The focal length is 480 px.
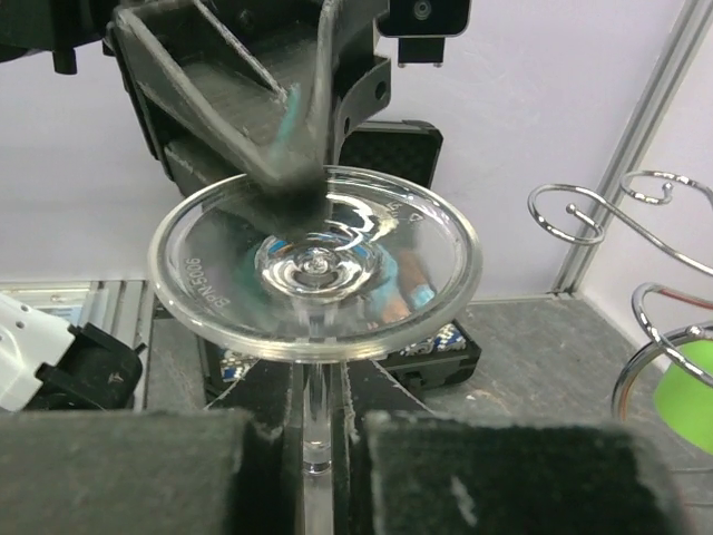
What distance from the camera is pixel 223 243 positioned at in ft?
0.351

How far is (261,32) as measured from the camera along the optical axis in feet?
0.517

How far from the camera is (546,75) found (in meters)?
0.688

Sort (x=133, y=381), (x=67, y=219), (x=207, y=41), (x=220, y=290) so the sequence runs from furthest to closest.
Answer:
1. (x=67, y=219)
2. (x=133, y=381)
3. (x=207, y=41)
4. (x=220, y=290)

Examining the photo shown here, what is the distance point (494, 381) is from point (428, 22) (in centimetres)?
51.2

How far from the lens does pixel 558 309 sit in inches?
32.06

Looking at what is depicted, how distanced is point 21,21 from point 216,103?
0.136m

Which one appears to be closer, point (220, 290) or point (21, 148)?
point (220, 290)

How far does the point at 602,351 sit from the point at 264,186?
74.6 cm

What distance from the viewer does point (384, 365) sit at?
21.56 inches

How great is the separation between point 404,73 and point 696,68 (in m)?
0.416

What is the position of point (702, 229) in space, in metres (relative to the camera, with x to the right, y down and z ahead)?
(0.480, -0.053, 0.698)

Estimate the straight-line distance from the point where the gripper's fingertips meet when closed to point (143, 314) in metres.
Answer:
0.556

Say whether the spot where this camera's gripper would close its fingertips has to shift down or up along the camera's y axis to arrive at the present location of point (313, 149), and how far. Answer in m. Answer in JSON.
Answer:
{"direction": "up", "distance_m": 0.046}

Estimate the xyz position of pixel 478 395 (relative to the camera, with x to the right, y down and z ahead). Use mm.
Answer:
(151, 159, 610)

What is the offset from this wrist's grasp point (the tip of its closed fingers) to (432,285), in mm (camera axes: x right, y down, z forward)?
(27, -14, -49)

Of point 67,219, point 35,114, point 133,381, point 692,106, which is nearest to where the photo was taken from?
point 133,381

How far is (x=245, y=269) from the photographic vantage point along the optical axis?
0.103 metres

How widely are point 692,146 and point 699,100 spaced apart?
0.203ft

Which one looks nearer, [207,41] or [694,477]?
[207,41]

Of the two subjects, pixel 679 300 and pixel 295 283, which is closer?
pixel 295 283

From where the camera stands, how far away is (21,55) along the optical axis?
0.689 feet

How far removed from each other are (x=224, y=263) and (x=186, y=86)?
5.4 centimetres

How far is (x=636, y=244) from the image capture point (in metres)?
0.792

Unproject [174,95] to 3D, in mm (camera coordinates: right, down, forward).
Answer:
(-51, -48, 130)

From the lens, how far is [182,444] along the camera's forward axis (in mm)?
32

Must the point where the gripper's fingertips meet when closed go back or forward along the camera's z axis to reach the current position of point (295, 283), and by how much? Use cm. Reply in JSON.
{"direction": "back", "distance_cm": 4.8}
